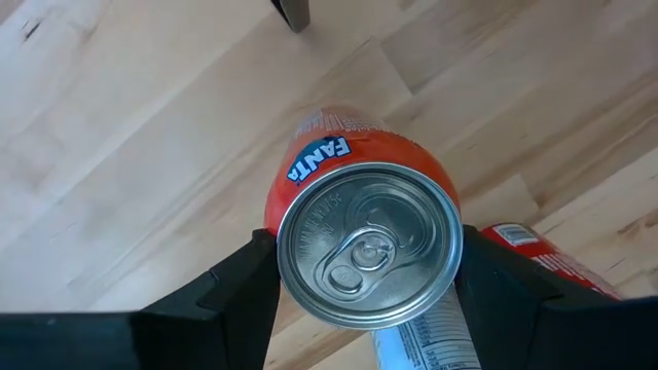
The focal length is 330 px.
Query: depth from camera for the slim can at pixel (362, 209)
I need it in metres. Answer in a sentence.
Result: From the viewpoint of this photo, the slim can at pixel (362, 209) is 0.092 metres away.
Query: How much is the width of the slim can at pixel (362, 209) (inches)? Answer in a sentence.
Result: To fit around the slim can at pixel (362, 209), the fingers should spread 2.3 inches.
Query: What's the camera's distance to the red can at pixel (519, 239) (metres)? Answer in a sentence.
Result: The depth of the red can at pixel (519, 239) is 0.212 metres.
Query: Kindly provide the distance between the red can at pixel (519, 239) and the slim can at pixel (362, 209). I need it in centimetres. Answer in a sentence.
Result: The actual distance between the red can at pixel (519, 239) and the slim can at pixel (362, 209) is close to 16.6 centimetres.
